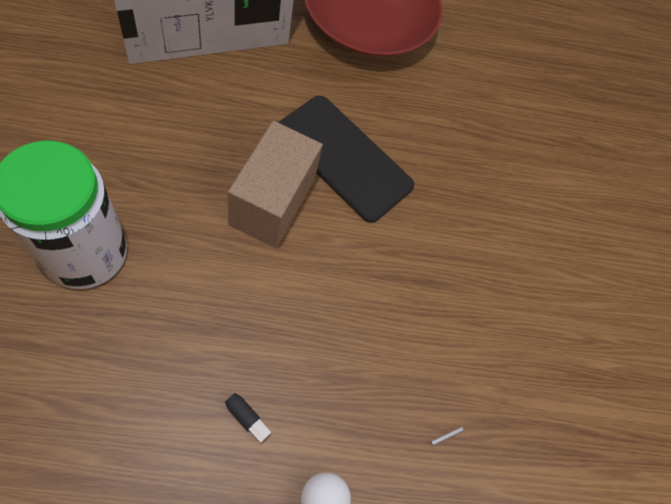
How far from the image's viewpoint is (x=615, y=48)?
753 mm

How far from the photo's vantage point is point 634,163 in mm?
683

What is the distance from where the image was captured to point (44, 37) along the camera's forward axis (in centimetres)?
62.8

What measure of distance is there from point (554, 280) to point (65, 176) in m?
0.462

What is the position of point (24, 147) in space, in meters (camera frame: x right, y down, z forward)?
(-0.225, -0.076, 0.431)

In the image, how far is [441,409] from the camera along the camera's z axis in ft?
1.757

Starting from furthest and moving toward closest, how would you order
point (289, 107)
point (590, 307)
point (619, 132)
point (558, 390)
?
point (619, 132), point (289, 107), point (590, 307), point (558, 390)

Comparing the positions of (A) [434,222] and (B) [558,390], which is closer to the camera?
(B) [558,390]

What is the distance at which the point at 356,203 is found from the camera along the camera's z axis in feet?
1.957

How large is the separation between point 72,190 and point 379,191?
29.6 centimetres

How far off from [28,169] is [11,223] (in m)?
0.041

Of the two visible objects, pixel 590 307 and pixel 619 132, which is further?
pixel 619 132

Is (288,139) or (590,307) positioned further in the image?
(590,307)

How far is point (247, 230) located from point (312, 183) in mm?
88

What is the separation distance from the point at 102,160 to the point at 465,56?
427 mm

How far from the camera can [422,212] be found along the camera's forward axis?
0.614 metres

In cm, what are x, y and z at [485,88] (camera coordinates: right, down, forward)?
(17.4, -19.0, 69.3)

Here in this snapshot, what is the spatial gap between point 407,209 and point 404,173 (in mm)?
39

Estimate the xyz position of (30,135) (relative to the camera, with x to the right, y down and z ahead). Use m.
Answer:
(-0.297, -0.113, 0.580)

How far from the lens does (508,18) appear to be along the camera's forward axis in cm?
74.5

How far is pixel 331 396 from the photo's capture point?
525 mm

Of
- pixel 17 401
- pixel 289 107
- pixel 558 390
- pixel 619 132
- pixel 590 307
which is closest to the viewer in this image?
pixel 17 401

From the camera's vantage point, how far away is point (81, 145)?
0.584 metres
